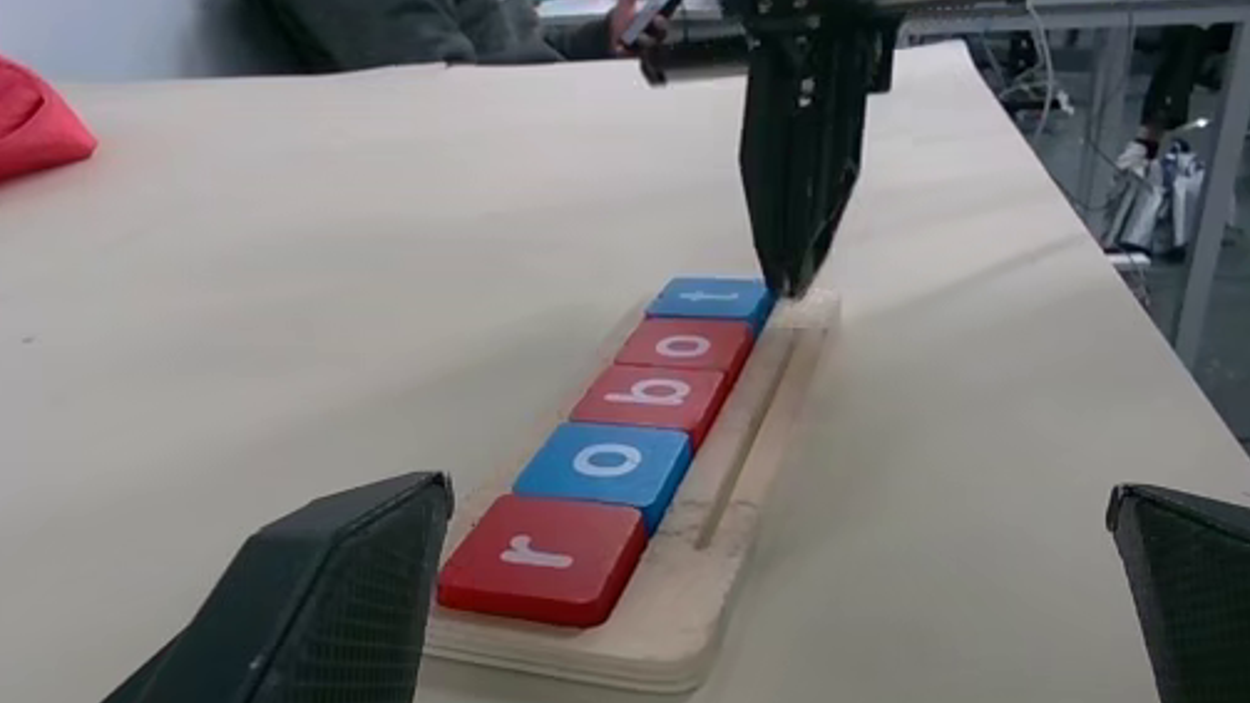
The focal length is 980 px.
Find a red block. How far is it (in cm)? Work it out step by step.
Position in the image: (545, 560)
Endpoints: (458, 547), (633, 572)
Size in pixels = sqrt((633 - 458)^2 + (572 - 547)^2) = 177 px
True size: about 3.5 cm
Distance from the camera = focal length * true size / size in pixels = 980 * 3.5 / 177 = 19.4 cm
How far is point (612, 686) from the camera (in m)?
0.173
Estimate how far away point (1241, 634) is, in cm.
7.7
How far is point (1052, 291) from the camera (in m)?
0.328
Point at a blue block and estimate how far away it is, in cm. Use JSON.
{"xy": [610, 465], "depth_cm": 21.9}
